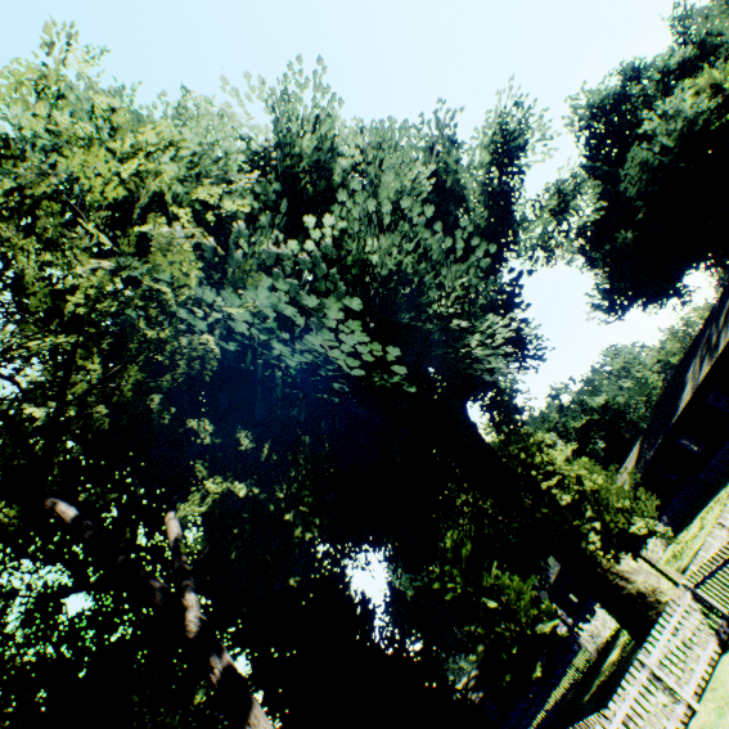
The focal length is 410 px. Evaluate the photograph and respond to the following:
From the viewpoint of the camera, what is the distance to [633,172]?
3536 centimetres

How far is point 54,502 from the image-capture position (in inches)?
340

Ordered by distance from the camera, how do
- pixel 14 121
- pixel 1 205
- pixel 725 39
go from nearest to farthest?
pixel 1 205, pixel 14 121, pixel 725 39

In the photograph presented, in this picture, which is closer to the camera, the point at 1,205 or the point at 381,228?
the point at 1,205

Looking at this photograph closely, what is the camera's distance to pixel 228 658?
704 centimetres

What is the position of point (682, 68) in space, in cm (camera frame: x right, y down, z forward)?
(3060, -2849, 3752)

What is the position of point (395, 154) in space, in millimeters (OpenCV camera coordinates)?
(1609, -10643, 20465)

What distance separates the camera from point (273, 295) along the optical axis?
1065 cm

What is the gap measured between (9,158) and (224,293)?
4.88 metres

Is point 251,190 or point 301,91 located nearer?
point 301,91

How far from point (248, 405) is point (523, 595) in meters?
38.7

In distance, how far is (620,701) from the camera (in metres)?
9.27

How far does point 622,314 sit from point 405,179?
30.6 m

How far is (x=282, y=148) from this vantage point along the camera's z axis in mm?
20897

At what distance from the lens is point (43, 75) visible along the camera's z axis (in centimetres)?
799

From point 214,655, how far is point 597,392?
68.1 meters

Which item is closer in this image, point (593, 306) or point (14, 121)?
point (14, 121)

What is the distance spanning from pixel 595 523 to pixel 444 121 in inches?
964

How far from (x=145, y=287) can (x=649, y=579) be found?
19.9 meters

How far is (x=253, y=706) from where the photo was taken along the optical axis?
6545 millimetres

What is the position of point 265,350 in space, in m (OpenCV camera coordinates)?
(-2.68, -0.41, 11.39)

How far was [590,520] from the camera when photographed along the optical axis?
46.5ft

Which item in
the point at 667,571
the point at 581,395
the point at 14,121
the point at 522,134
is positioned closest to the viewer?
the point at 14,121
